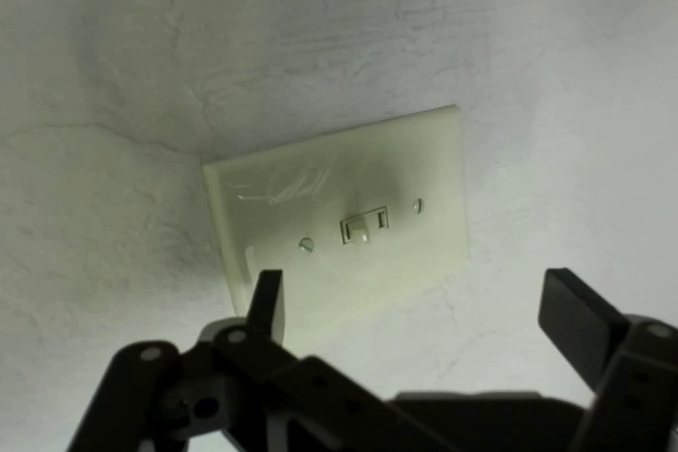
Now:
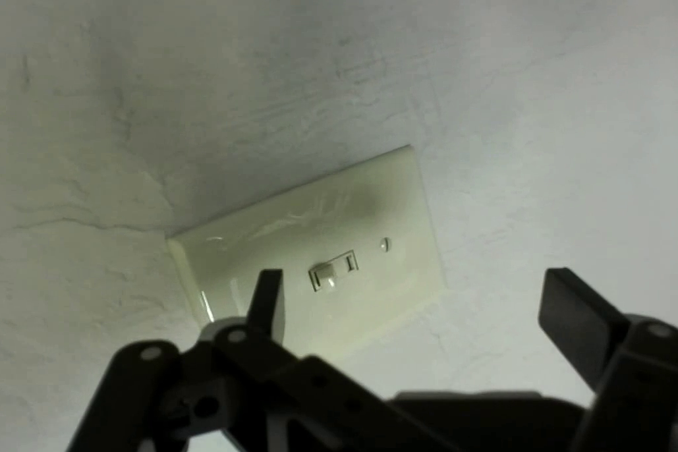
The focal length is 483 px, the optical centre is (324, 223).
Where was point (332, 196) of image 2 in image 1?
[373, 146]
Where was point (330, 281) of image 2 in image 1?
[362, 234]
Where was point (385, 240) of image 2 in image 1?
[419, 201]
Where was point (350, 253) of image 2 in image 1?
[382, 209]
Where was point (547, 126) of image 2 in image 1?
[586, 108]
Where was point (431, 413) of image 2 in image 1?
on the gripper
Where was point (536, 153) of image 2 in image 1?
[572, 135]
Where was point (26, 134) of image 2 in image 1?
[66, 22]
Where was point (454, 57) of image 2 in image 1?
[511, 19]
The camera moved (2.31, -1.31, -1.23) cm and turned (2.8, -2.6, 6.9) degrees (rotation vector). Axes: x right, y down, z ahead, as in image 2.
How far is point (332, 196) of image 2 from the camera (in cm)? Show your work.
Same point in image 1: (373, 146)
Lens distortion: small
Corrected for the turn = (373, 146) rotated by (-2.8, 2.6, -6.9) degrees = (387, 163)
Parallax in x = 387 - 332 = 55 px
Pixels from centre = 387 - 324 = 63 px
Depth = (focal length × move right - pixels from centre × move ahead) / parallax = (483 × 2.31 - 63 × (-1.23)) / 55 = (1115.73 - (-77.49)) / 55 = 1193.22 / 55 = 21.7 cm
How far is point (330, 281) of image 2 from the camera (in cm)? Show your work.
Same point in image 1: (362, 234)
Lens distortion: small
Corrected for the turn = (362, 234) rotated by (-2.8, 2.6, -6.9) degrees = (387, 252)
Parallax in x = 387 - 330 = 57 px
Pixels from centre = 387 - 324 = 63 px
Depth = (focal length × move right - pixels from centre × move ahead) / parallax = (483 × 2.31 - 63 × (-1.23)) / 57 = (1115.73 - (-77.49)) / 57 = 1193.22 / 57 = 20.9 cm
